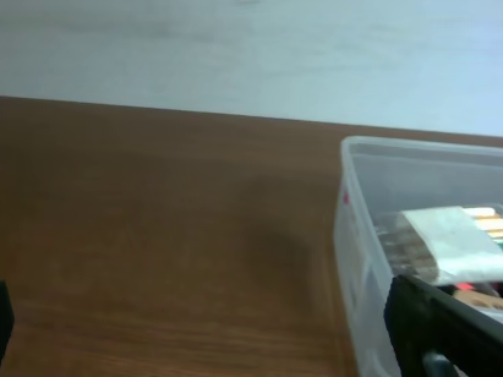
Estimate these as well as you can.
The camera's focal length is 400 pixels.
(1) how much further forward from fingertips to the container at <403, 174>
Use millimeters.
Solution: 234 mm
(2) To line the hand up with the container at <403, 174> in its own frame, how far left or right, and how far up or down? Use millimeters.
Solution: 176 mm right; 93 mm down
